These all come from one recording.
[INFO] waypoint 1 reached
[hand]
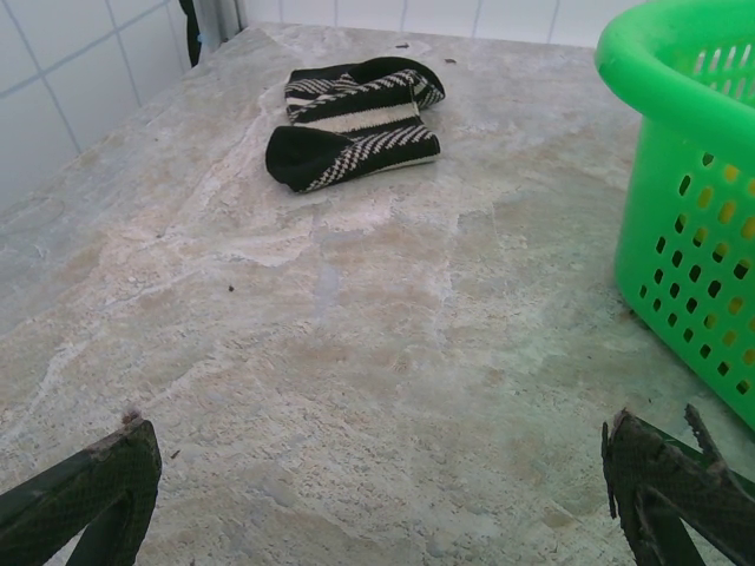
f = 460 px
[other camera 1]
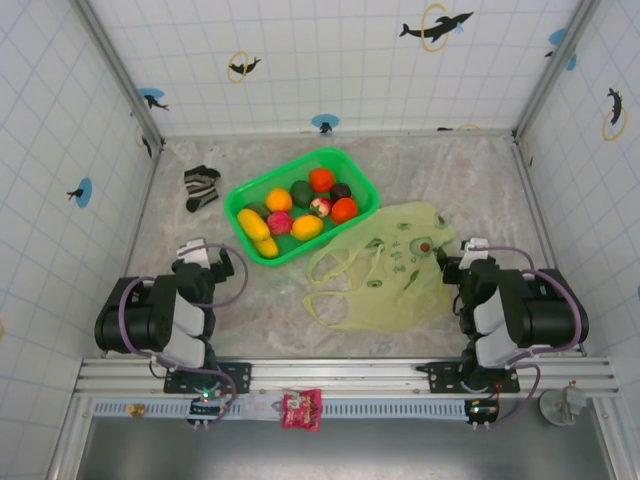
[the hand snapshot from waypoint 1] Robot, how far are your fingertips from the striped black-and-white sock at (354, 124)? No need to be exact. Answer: about 22 centimetres
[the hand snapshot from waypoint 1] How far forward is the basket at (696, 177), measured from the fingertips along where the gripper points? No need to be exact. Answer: about 7 centimetres
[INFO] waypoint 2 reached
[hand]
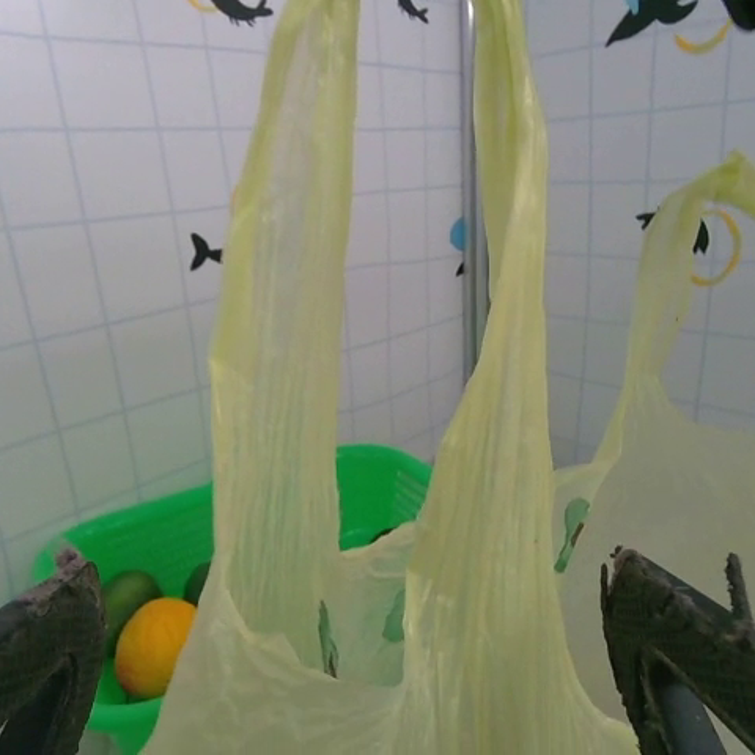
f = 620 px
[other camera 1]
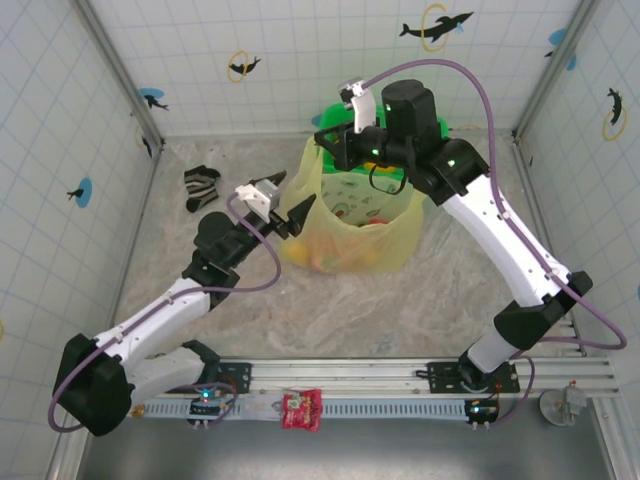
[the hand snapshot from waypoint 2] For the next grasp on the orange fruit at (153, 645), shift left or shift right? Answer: left
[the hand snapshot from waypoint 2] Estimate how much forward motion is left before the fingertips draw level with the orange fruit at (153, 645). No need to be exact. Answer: about 25 centimetres
